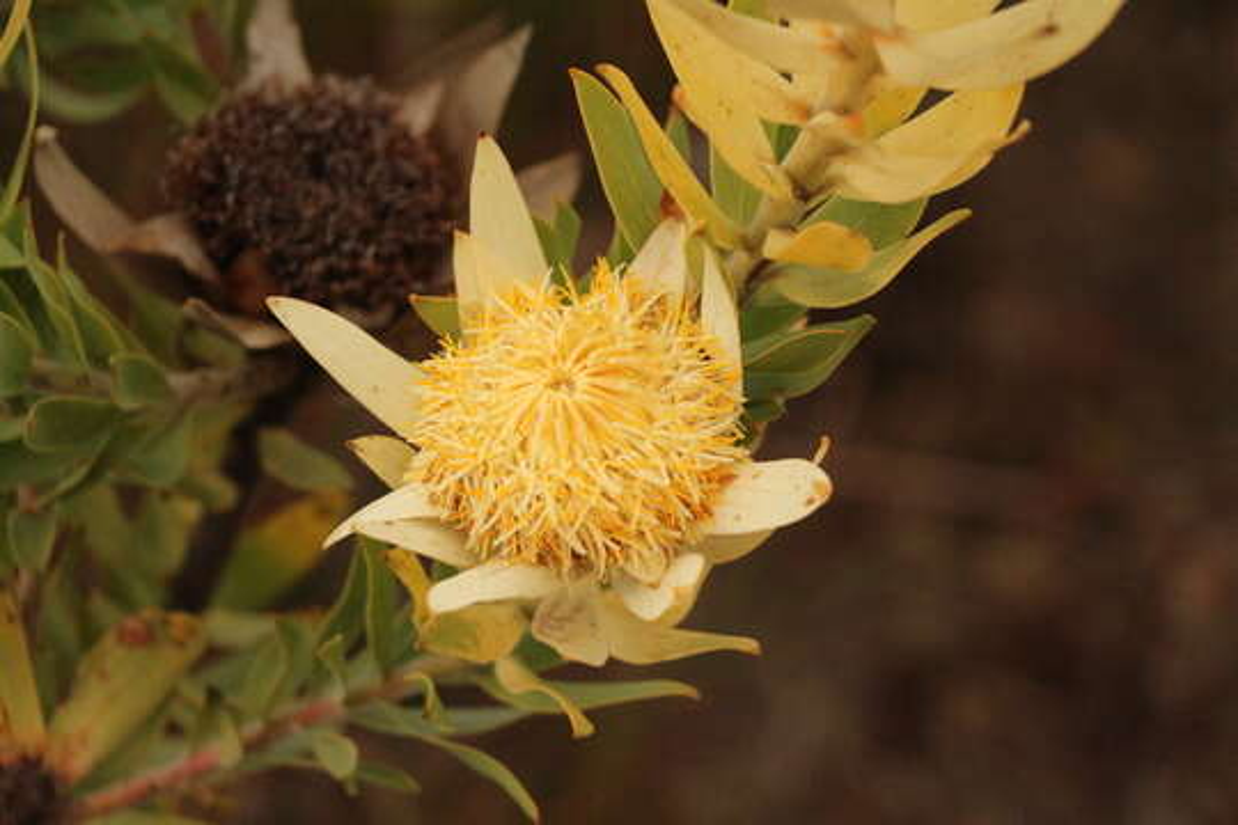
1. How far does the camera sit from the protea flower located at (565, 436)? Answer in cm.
24.1 cm
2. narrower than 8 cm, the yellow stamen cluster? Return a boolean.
true
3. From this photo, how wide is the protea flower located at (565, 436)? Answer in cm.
6.5 cm
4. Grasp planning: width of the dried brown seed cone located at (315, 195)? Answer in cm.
3.2 cm
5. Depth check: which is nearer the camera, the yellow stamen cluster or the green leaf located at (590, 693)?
the yellow stamen cluster
